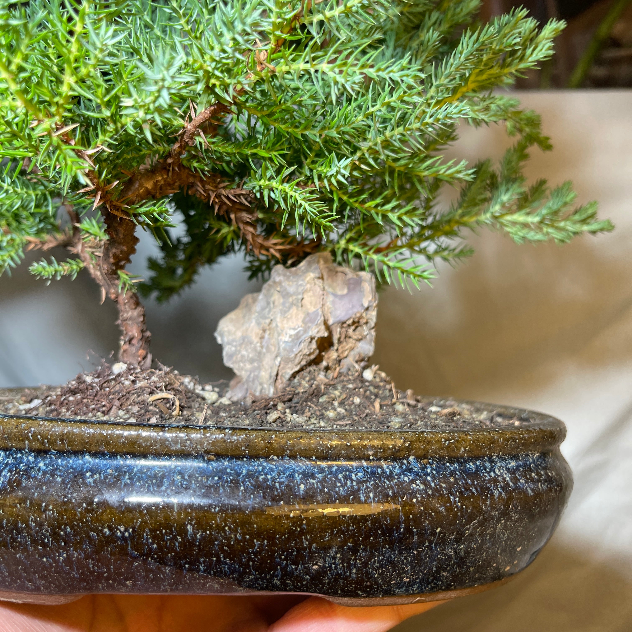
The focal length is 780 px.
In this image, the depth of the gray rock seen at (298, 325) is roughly 23.8 cm.
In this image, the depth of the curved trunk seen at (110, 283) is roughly 23.5 cm.
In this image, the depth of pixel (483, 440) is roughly 19.8 cm.
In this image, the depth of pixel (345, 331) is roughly 24.7 cm.
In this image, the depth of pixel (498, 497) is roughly 19.7 cm.
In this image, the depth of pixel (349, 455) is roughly 18.9 cm.
